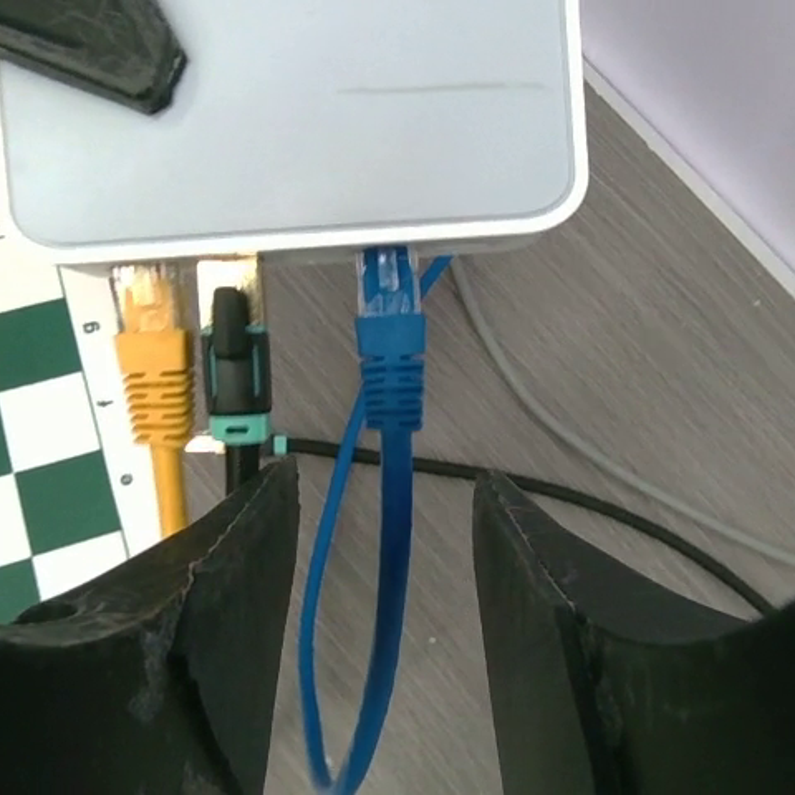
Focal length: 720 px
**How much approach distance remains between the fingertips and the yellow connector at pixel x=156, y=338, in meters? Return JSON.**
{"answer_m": 0.010}

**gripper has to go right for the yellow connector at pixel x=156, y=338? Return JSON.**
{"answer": false}

